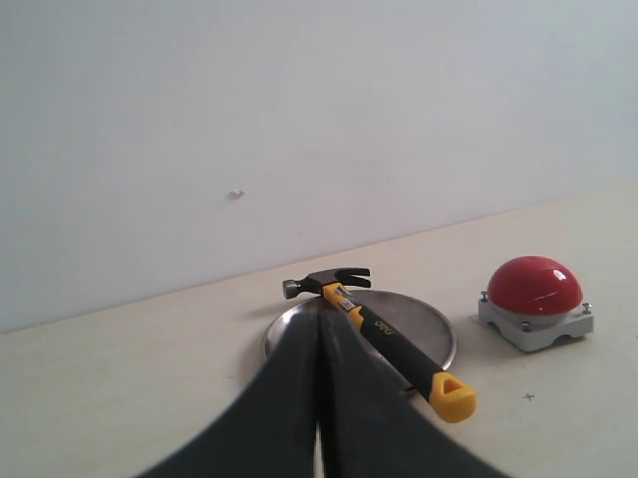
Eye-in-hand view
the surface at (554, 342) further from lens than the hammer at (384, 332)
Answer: yes
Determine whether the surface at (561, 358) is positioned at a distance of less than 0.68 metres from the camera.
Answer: yes
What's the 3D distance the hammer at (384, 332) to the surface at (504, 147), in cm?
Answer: 52.3 centimetres
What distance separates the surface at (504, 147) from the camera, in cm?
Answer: 82.2 centimetres
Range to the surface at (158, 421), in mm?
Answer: 445 millimetres
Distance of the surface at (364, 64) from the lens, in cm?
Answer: 69.2 centimetres
